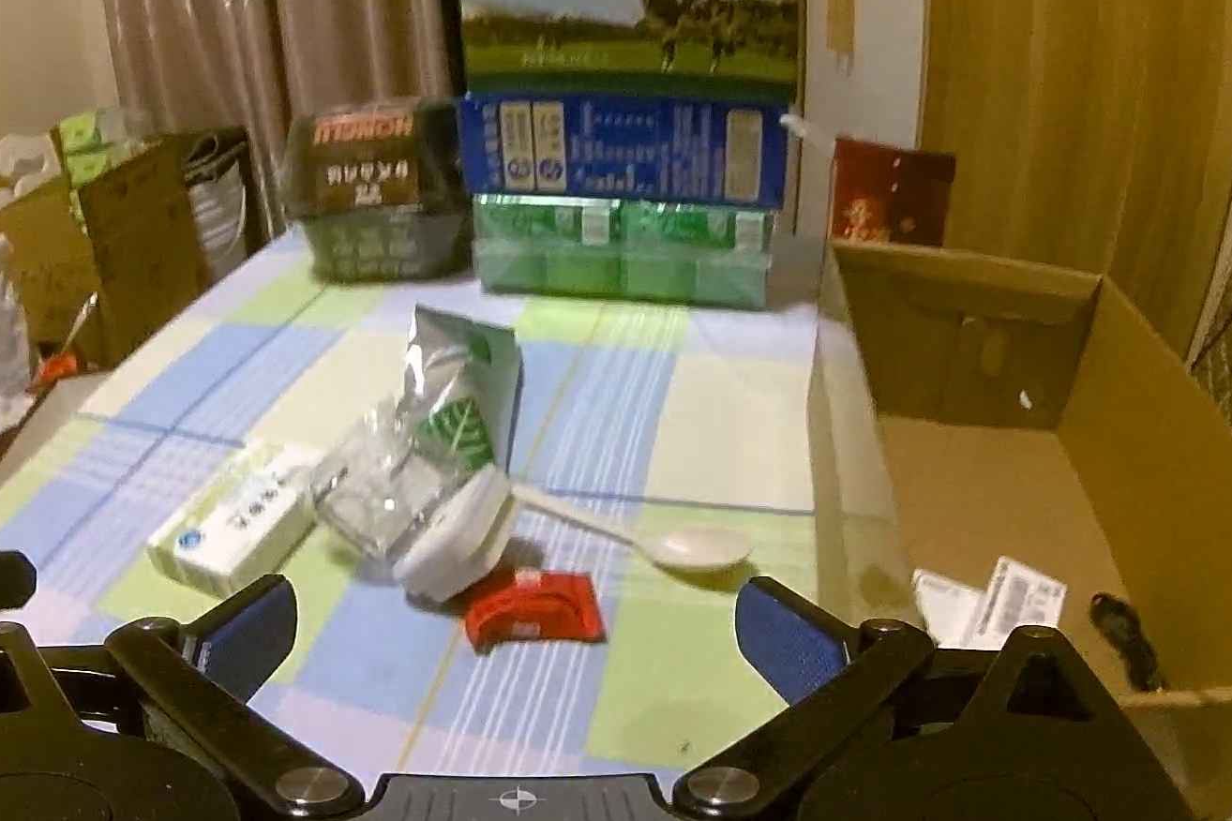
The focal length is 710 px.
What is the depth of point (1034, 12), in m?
0.490
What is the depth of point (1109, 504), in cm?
31.9
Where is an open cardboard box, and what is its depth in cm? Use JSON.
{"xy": [978, 451], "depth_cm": 40.2}
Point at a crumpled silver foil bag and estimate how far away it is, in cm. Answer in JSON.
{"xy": [458, 386], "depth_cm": 43.4}
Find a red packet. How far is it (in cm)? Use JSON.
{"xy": [533, 610], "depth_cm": 32.0}
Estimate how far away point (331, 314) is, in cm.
63.1
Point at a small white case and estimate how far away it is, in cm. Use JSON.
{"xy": [458, 535], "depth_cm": 31.7}
